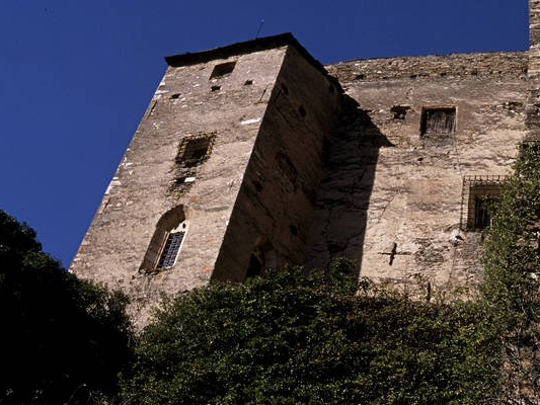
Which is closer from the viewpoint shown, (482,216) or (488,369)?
(488,369)

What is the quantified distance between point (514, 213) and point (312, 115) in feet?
28.1

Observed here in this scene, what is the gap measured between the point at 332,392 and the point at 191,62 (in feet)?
34.0

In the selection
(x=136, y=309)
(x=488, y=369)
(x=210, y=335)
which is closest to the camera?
(x=488, y=369)

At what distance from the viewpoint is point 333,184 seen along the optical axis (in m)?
16.7

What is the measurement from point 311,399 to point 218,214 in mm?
4838

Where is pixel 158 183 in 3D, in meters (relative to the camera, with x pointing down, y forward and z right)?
(-0.36, 15.08, -2.12)

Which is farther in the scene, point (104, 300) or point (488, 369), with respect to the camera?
point (104, 300)

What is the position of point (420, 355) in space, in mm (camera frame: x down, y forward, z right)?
(1910, 9894, 1878)

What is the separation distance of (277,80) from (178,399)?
7944mm

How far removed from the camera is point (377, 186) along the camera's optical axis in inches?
637

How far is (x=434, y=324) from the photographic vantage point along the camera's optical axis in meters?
10.7

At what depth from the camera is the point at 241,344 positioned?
10.7 metres

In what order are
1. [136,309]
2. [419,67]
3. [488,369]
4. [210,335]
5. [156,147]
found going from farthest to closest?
[419,67]
[156,147]
[136,309]
[210,335]
[488,369]

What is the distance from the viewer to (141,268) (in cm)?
1362

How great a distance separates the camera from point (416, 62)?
62.5 feet

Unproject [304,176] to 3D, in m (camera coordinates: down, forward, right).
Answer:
(-0.53, 16.24, 0.70)

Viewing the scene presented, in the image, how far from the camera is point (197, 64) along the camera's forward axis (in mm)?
17903

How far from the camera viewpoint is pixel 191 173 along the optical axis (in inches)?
586

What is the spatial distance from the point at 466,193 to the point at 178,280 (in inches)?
233

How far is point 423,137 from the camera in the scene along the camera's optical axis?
17.0 metres

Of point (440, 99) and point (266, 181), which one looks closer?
point (266, 181)

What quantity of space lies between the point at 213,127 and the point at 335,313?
588 centimetres
